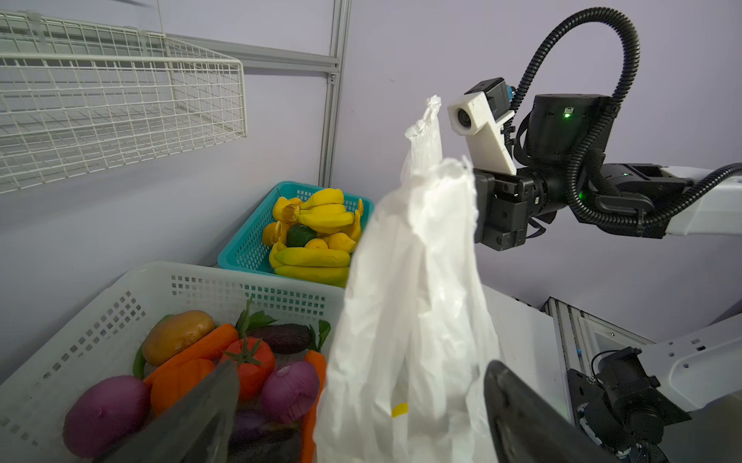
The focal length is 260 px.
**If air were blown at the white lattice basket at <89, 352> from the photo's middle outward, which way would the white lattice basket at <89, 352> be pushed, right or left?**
Left.

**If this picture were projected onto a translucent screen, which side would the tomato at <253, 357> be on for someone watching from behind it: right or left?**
Right.

